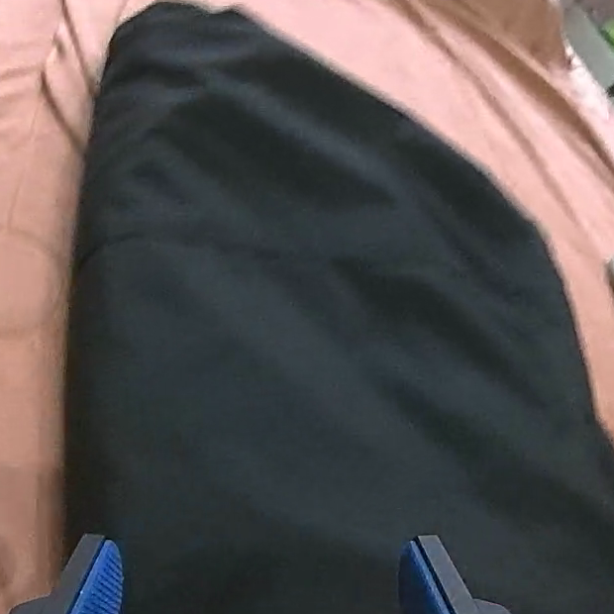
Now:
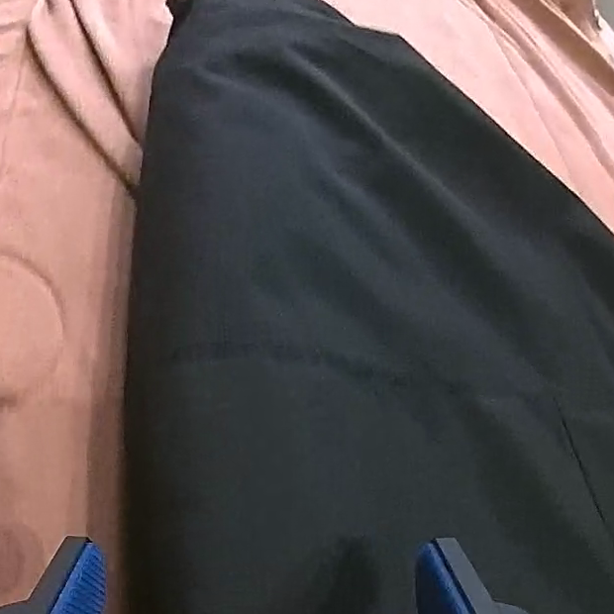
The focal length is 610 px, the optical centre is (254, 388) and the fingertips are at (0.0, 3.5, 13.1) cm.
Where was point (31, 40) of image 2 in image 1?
[45, 81]
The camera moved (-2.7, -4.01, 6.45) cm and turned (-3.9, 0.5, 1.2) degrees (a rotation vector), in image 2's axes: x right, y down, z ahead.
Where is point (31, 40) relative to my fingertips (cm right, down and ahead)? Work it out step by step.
Same point in image 1: (45, 81)
Lens distortion: too large to triangulate
Estimated depth: about 22.1 cm
Right of the camera: about -9.7 cm
Down from the camera: about -15.2 cm
From the fingertips = (right, down, depth) - fingertips = (-9.7, -15.2, 22.1) - (0.0, 3.5, 13.1) = (-9.7, -18.7, 9.0) cm
Between the fingers? no
